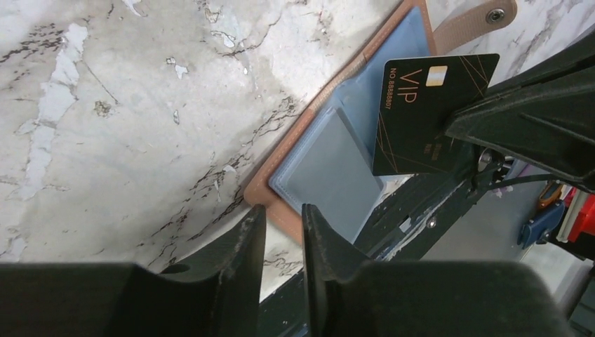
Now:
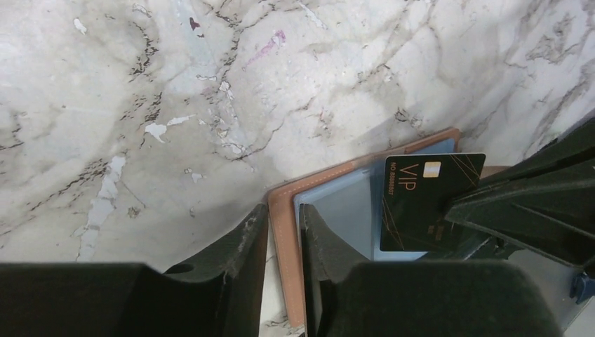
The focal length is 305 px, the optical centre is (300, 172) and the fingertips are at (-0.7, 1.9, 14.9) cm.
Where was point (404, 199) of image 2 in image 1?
[402, 113]
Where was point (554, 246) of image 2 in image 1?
[556, 159]
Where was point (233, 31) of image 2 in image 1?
out of view
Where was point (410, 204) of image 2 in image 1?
[408, 120]
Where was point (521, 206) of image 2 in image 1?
[530, 115]
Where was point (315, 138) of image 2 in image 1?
[313, 43]
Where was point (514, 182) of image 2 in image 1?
[526, 88]
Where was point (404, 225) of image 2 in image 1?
[400, 145]
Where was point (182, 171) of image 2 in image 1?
[163, 60]
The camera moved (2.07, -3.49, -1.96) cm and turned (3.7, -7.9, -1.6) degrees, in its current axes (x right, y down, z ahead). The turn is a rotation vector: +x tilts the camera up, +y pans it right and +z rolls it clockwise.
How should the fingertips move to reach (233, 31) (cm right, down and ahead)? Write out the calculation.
Match in image 1: out of view, so can't triangulate
Depth by eye ~ 13.1 cm
Right of the camera = (x - centre x) * depth / focal length = (233 - 300) * 13.1 / 305 = -2.9 cm
Down from the camera = (y - centre y) * depth / focal length = (31 - 172) * 13.1 / 305 = -6.1 cm
Offset = (right, down, depth) - fingertips = (-2.9, -6.1, 13.1) - (-0.7, 1.9, 14.9) = (-2.2, -8.0, -1.8) cm
Between the fingers? no
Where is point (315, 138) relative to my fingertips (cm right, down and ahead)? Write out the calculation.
Match in image 1: (313, 43)
Lens distortion: small
Corrected for the turn = (313, 43) rotated by (-3.7, 7.9, 1.6) degrees = (358, 65)
Disparity in y = 65 - 138 = -73 px
Pixels from centre = 65 - 172 = -107 px
Depth = (focal length * move down - pixels from centre * move ahead) / disparity = (305 * (-3.49) - (-107) * (-1.96)) / (-73) = (-1064.45 - 209.72) / (-73) = -1274.17 / (-73) = 17.5 cm
Right of the camera = (x - centre x) * depth / focal length = (315 - 300) * 17.5 / 305 = 0.9 cm
Down from the camera = (y - centre y) * depth / focal length = (138 - 172) * 17.5 / 305 = -2.0 cm
Offset = (right, down, depth) - fingertips = (0.9, -2.0, 17.5) - (-0.7, 1.9, 14.9) = (1.6, -3.9, 2.6) cm
Between the fingers? no
